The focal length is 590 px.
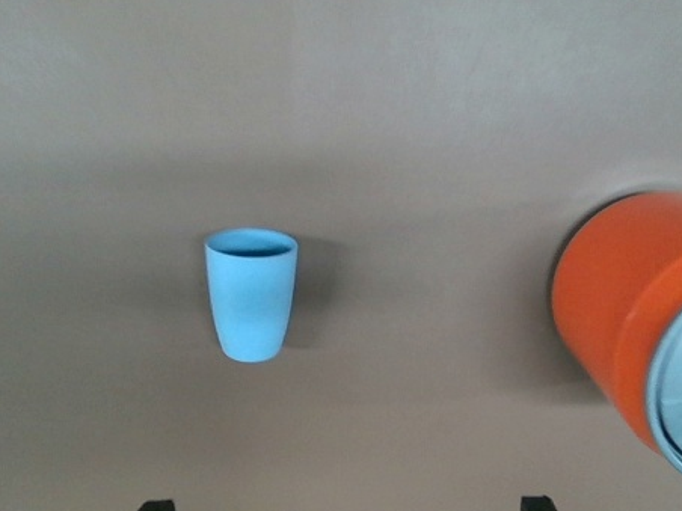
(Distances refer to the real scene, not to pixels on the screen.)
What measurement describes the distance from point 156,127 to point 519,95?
12.57 inches

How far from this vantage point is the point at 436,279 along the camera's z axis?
1.810 ft

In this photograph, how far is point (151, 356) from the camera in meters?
0.598

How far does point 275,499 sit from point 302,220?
0.314 metres

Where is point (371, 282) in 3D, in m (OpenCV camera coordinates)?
(0.030, 0.026, 0.558)

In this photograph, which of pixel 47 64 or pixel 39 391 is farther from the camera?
pixel 39 391

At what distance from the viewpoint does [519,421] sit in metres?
0.583

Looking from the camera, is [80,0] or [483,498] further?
[483,498]

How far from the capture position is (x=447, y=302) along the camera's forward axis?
1.826ft

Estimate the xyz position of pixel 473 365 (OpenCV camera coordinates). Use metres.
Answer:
(0.132, 0.110, 0.571)

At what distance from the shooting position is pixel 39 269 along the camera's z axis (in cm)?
58.2

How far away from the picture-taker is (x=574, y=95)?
497 millimetres

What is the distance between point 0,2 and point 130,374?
1.143ft

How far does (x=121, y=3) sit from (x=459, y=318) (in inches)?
15.91

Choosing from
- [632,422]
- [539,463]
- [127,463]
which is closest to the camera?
[632,422]

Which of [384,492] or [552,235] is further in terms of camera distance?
[384,492]

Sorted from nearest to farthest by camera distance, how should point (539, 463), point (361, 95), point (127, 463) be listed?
1. point (361, 95)
2. point (539, 463)
3. point (127, 463)

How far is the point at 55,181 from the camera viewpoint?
0.558m

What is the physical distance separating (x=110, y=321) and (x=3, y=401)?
154 mm

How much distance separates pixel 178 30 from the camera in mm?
515

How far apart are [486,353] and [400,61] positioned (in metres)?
0.285

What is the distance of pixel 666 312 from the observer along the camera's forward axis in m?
0.346

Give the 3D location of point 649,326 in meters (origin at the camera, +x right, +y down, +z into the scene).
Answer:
(0.197, 0.045, 0.355)
